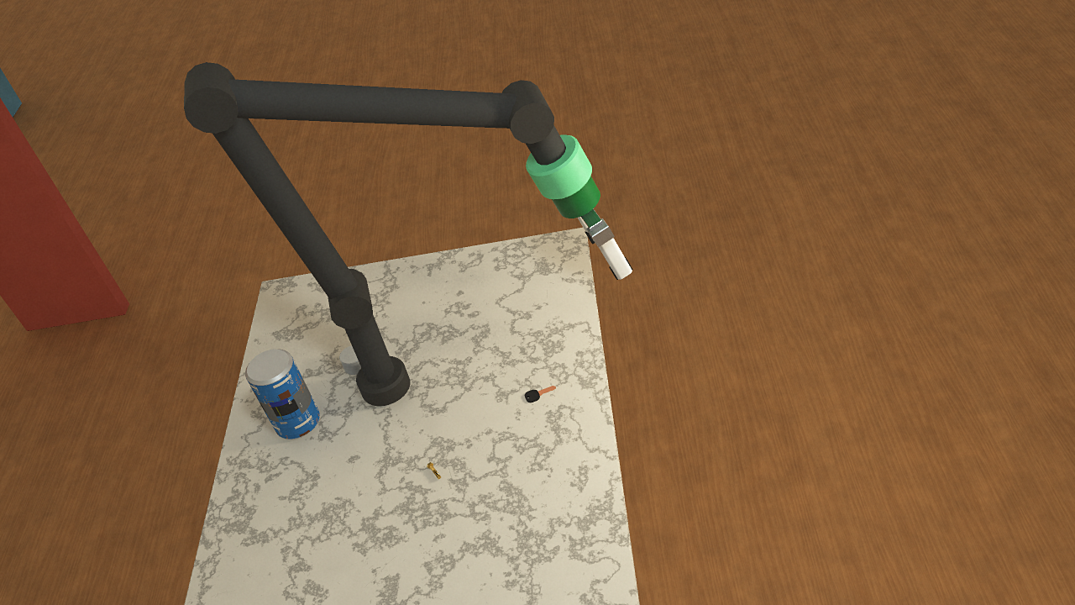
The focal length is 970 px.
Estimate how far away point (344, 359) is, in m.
1.434
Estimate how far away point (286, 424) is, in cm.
134.2
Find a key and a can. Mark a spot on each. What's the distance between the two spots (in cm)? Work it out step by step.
Key: at (537, 394), depth ≈ 134.7 cm
Can: at (282, 393), depth ≈ 130.5 cm
Offset across the image ≈ 34.1 cm
Depth offset = 134.7 - 130.5 = 4.2 cm
Total distance = √(offset across the image² + depth offset²) = √(34.1² + 4.2²) = 34.4 cm
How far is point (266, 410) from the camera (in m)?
1.330
